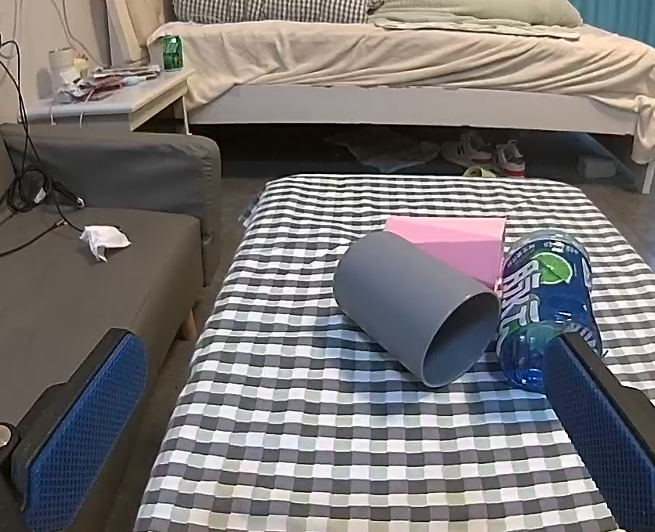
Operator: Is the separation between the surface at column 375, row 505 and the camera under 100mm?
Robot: No
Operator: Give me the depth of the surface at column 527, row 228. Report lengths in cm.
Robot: 47cm
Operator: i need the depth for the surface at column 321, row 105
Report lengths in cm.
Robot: 157cm
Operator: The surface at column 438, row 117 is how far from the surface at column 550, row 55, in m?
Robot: 0.47m
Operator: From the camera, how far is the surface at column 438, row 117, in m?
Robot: 1.57m
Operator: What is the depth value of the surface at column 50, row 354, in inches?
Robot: 23in
